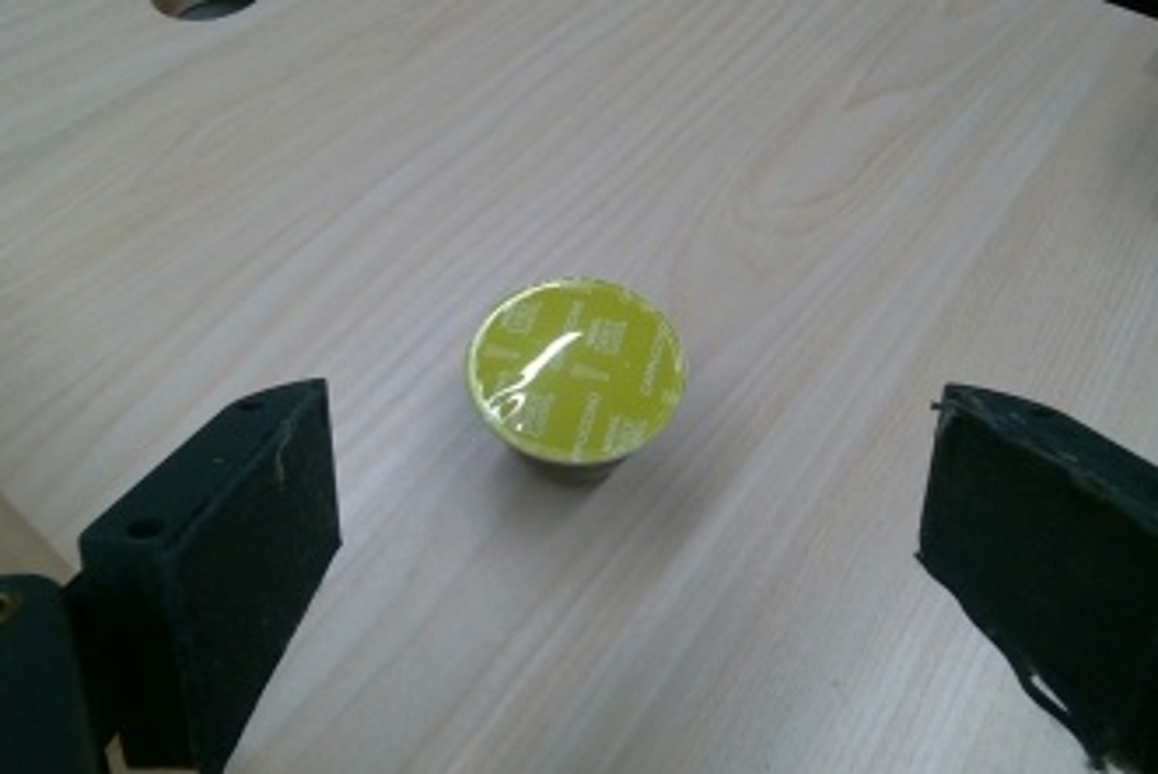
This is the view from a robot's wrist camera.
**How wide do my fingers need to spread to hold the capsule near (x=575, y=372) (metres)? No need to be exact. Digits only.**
0.05

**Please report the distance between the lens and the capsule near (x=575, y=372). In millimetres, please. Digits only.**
184

